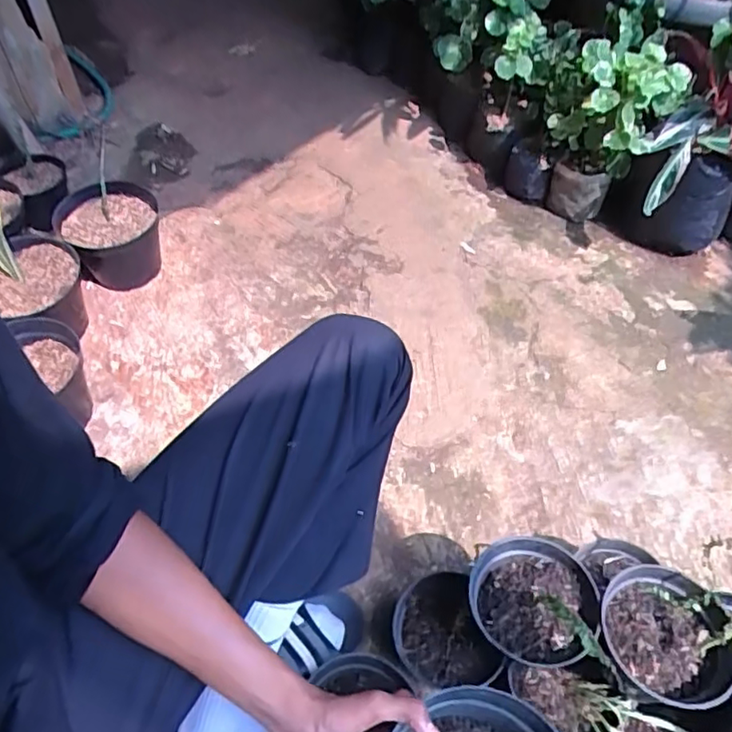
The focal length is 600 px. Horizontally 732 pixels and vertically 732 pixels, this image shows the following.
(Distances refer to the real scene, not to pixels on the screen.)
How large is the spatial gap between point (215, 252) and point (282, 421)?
73.3cm

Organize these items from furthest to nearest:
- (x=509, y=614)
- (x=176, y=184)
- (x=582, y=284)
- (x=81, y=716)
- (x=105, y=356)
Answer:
(x=176, y=184)
(x=582, y=284)
(x=105, y=356)
(x=509, y=614)
(x=81, y=716)

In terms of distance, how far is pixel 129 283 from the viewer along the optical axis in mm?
1085

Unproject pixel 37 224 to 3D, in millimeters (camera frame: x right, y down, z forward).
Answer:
(-616, -265, 1134)

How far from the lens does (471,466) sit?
93.0cm

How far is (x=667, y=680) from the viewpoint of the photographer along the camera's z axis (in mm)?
603

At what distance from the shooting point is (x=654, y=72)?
3.442 feet

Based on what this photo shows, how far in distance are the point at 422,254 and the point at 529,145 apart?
32.4cm

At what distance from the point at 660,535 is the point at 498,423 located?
0.923ft

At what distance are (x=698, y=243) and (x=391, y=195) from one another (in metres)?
0.620

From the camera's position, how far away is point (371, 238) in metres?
1.206

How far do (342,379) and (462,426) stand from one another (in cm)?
46.8

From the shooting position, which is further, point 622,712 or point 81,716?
point 622,712

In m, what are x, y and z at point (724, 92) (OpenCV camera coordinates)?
(0.644, -0.492, 1.085)

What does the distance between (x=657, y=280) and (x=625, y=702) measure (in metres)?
0.807

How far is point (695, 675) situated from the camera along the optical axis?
1.970 feet

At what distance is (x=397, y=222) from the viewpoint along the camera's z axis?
4.217ft

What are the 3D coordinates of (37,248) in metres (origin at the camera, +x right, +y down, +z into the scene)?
(-0.537, -0.193, 0.986)

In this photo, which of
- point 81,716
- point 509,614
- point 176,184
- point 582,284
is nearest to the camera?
point 81,716

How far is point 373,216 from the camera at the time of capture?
4.300 ft

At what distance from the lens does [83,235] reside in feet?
3.345

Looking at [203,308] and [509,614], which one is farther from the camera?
[203,308]

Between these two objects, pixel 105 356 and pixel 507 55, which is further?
pixel 507 55
